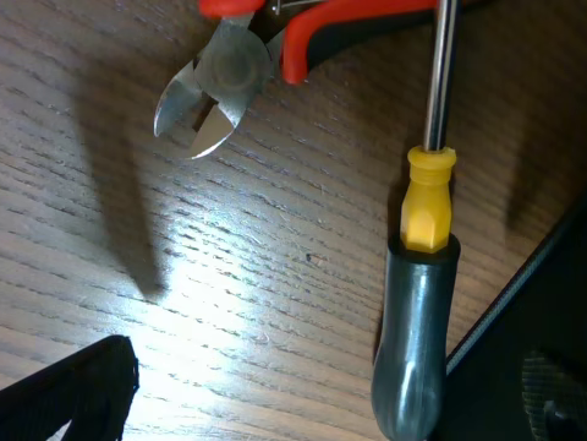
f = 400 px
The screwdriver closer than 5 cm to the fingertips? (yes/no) yes
